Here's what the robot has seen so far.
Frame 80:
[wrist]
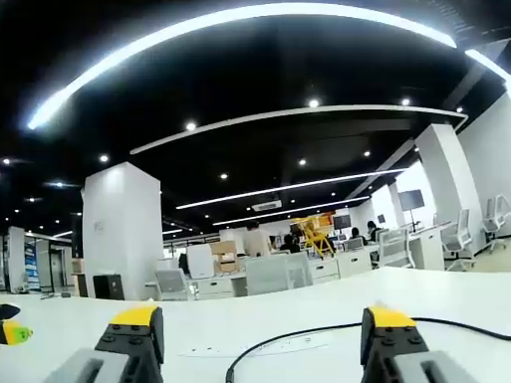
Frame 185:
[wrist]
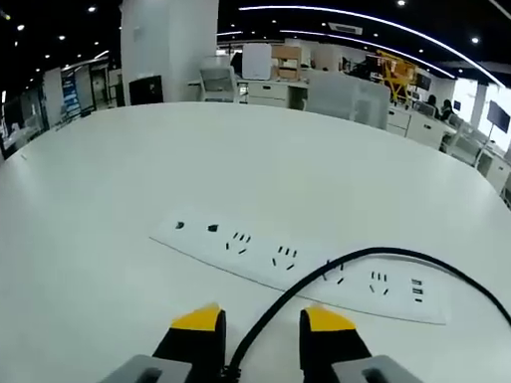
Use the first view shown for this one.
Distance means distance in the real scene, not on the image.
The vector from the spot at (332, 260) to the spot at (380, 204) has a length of 14.0 ft.
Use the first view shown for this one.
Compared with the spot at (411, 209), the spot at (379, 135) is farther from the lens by 2.2 ft.
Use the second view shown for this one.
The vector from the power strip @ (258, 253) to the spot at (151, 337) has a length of 0.4 ft.
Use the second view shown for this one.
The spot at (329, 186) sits 0.9 ft from the camera.
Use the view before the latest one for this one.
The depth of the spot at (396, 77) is 7.2 ft.
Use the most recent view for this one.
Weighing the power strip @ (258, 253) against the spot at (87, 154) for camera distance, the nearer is the power strip @ (258, 253).
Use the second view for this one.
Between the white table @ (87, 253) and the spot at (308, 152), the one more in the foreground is the white table @ (87, 253).
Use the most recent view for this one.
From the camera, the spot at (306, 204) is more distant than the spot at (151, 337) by 0.4 ft.
